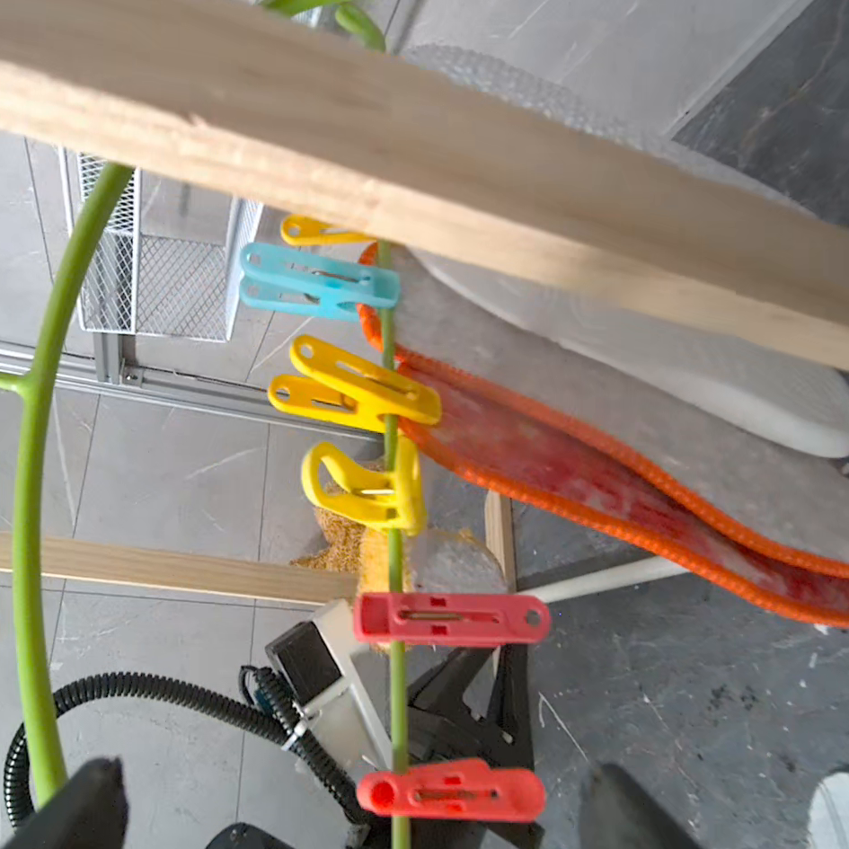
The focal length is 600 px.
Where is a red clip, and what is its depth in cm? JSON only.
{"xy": [465, 790], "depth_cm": 15.7}
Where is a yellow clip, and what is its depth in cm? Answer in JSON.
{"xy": [382, 501], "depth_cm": 18.9}
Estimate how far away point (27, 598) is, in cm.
15.5
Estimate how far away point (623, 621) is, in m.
0.440
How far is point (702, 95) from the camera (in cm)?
42.6
